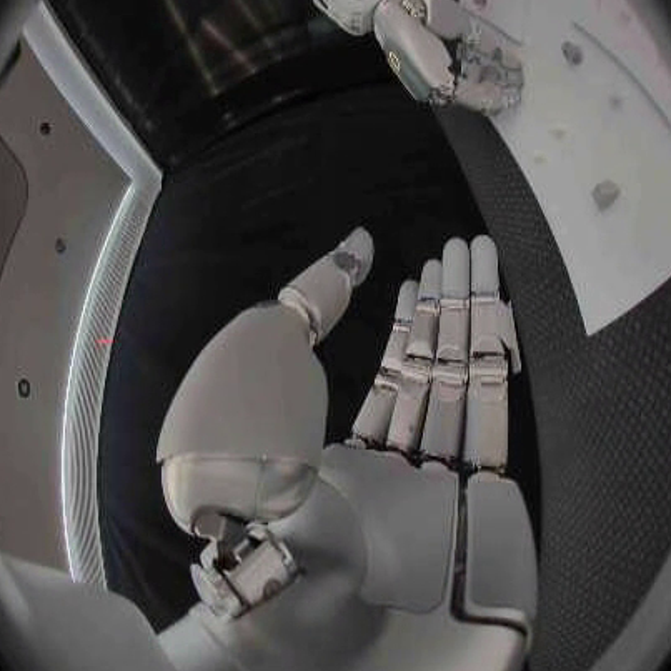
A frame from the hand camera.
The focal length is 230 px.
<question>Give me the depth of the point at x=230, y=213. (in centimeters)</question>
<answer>95.6cm</answer>
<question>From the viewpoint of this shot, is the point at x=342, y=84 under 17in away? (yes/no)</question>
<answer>no</answer>
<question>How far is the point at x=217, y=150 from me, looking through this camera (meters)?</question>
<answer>1.170m</answer>
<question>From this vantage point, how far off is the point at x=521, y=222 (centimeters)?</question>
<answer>21.3cm</answer>
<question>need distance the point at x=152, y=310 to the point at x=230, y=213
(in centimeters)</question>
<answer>57.3cm</answer>
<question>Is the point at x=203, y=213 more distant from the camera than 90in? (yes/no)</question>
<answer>no</answer>
